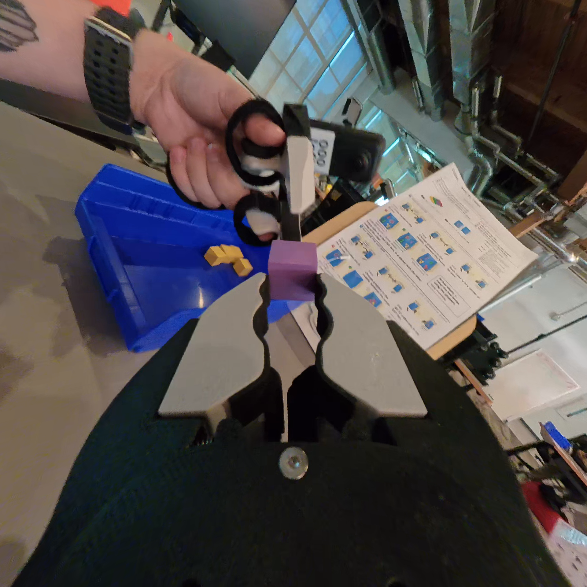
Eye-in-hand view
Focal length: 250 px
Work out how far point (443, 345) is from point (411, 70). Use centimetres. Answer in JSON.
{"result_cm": 619.1}
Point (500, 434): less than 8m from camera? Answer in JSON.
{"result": true}
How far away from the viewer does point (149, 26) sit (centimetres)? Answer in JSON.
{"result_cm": 326.8}
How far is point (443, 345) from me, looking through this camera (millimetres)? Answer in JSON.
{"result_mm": 452}
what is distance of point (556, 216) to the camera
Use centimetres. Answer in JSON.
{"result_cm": 367.1}
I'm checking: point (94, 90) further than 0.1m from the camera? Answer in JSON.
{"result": true}
